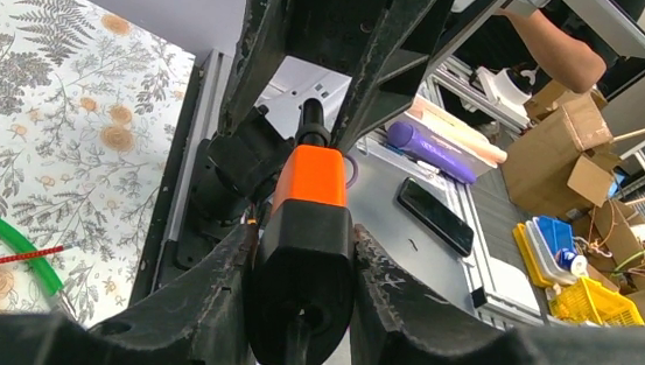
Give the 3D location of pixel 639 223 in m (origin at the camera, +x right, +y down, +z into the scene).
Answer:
(2.053, 0.263, 3.297)

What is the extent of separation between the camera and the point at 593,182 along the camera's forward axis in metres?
3.008

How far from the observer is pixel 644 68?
445.2cm

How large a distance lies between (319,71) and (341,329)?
46.8 cm

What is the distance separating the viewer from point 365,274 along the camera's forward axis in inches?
4.05

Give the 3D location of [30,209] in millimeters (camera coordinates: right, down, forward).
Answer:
(-284, 26, 477)

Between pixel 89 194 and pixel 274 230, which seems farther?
pixel 89 194

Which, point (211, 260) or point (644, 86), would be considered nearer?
point (211, 260)

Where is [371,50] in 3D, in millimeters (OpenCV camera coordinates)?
(18, -48, 181)

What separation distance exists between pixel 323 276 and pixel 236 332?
0.82 inches

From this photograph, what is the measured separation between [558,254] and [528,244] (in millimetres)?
163

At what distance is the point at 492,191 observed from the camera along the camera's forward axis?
3.146 meters

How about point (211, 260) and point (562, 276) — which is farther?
point (562, 276)

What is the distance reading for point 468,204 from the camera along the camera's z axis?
1.021 meters

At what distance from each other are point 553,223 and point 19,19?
283.3 cm

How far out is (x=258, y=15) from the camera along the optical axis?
0.182 m

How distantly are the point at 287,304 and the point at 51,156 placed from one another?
0.506 meters

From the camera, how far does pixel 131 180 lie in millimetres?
568

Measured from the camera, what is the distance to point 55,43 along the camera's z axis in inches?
24.29

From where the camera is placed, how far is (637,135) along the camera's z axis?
3.931 m

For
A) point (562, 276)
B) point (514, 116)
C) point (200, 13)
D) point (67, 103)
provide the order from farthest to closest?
point (562, 276), point (514, 116), point (200, 13), point (67, 103)

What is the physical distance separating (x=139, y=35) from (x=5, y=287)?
0.431 m

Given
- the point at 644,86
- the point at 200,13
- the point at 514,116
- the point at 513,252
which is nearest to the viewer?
the point at 200,13
